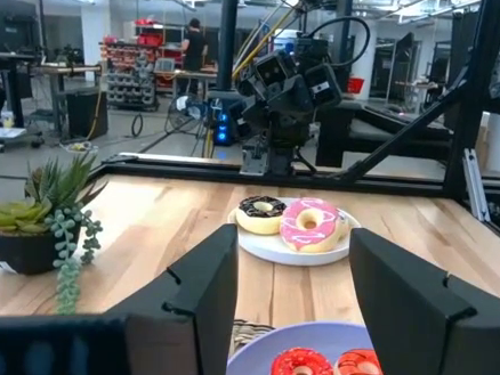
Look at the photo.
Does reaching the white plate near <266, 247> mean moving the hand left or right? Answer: Left.
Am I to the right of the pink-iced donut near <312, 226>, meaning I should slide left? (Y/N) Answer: N.
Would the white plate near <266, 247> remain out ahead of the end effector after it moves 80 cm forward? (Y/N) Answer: N.
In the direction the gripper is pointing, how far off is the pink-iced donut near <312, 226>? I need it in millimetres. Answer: Approx. 384 mm.
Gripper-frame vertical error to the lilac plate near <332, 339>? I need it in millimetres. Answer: Down by 180 mm.
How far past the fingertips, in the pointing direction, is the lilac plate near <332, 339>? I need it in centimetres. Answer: Approx. 15.2 cm.
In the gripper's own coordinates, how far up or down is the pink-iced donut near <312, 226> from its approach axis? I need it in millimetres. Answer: Down by 191 mm.
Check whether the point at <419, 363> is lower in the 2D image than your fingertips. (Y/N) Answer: Y.
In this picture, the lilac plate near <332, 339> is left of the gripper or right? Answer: Right.
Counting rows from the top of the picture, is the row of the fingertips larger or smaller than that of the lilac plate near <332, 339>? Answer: Smaller.
